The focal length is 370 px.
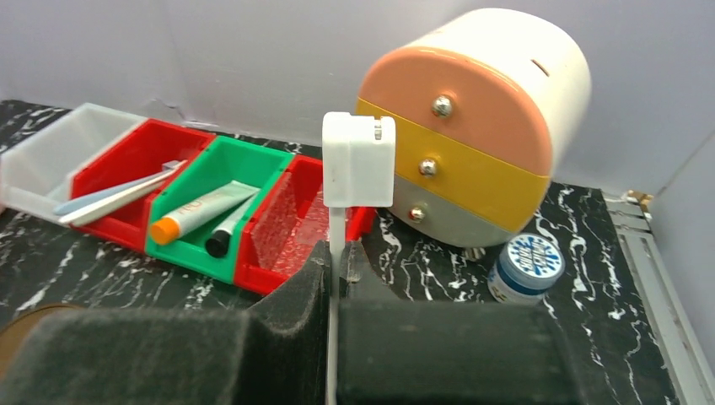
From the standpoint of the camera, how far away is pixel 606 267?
0.478 metres

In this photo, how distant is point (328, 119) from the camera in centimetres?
10.5

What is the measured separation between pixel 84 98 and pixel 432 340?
861 mm

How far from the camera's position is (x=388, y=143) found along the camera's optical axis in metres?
0.103

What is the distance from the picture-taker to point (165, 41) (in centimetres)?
57.3

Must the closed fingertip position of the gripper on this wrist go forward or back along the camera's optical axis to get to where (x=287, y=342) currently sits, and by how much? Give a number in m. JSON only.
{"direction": "back", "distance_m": 0.104}

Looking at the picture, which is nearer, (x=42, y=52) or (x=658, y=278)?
(x=658, y=278)

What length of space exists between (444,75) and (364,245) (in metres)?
0.244

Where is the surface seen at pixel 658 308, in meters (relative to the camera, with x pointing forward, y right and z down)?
(0.459, 0.382, 0.130)

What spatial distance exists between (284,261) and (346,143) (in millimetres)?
381

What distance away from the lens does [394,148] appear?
104 millimetres

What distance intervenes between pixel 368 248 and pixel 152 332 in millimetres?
460

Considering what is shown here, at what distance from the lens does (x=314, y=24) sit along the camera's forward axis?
513 millimetres

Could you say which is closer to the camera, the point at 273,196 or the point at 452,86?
the point at 452,86

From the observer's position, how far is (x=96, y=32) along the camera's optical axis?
0.581 metres

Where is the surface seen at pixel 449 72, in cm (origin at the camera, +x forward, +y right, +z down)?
(33.2, 8.4, -12.2)

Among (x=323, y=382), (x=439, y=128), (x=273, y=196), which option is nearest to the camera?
(x=323, y=382)

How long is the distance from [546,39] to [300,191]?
338mm

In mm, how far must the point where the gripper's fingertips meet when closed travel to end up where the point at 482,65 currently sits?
247

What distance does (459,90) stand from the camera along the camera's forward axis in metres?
0.336

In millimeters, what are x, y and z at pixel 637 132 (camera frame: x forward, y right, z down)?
(517, 400, -105)

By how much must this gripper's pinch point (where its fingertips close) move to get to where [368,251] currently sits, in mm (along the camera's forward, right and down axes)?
(335, 22, 43)

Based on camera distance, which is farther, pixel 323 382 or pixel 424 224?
pixel 424 224

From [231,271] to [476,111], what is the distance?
1.012 ft

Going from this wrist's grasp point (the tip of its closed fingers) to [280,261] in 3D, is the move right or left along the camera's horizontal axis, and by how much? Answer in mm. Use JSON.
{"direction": "left", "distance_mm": 91}

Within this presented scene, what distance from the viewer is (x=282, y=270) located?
0.454m

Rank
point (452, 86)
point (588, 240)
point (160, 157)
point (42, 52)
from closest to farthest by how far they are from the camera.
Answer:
point (452, 86), point (588, 240), point (160, 157), point (42, 52)
